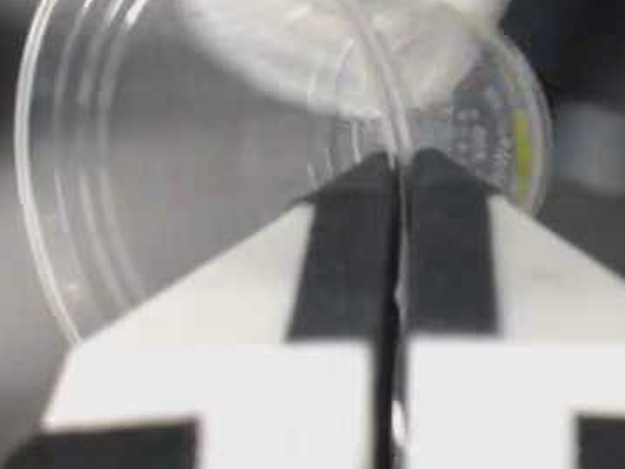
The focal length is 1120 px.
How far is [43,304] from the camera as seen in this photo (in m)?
0.557

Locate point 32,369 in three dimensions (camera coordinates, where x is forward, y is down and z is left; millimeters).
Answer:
(573, 67, 140)

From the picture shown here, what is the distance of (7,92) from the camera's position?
0.575m

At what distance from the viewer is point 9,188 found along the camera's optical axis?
582mm

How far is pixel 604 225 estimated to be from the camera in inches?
10.89

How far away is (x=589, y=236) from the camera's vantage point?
0.922ft

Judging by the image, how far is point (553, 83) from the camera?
28.9cm

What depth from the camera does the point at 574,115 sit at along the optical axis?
0.284 meters

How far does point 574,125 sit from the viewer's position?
11.18 inches

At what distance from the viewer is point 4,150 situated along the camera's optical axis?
0.582m
